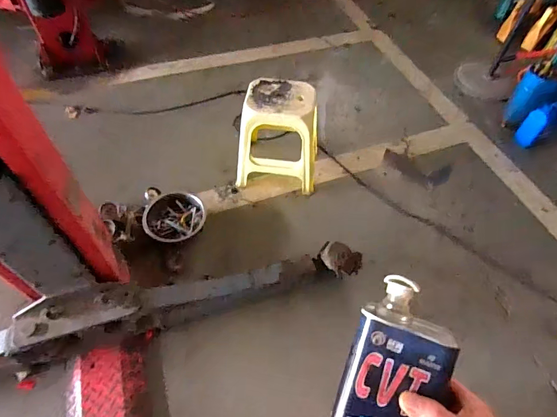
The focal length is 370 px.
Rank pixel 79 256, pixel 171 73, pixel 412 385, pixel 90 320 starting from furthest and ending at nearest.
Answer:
pixel 171 73 → pixel 90 320 → pixel 79 256 → pixel 412 385

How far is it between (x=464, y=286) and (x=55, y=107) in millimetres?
2266

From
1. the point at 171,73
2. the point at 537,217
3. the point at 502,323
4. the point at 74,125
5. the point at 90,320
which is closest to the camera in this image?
the point at 90,320

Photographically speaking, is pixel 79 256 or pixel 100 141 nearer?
pixel 79 256

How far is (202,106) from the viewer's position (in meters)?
2.48

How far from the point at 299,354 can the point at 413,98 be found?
1620 millimetres

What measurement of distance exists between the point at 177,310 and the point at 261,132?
1.07 m

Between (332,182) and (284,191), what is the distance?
26.3 cm

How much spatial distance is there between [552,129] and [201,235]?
6.583 feet

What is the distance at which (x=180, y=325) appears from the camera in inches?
54.26

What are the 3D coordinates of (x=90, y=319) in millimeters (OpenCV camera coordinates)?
(-626, 371, 1223)

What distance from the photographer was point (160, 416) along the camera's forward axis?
1.23 meters

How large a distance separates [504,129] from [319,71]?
4.209ft

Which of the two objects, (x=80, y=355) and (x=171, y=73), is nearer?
(x=80, y=355)

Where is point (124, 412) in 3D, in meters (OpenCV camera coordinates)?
(-0.515, 0.683, 1.230)

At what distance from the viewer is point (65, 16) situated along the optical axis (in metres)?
2.02

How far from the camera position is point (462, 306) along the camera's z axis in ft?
5.30

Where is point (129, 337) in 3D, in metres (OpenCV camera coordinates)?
(-0.541, 0.471, 1.337)

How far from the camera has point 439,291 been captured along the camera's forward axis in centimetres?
165.2

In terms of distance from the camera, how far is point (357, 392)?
0.38 m

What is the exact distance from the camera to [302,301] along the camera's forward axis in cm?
141.6

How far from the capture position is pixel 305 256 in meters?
1.51

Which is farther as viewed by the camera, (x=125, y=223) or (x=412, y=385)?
(x=125, y=223)
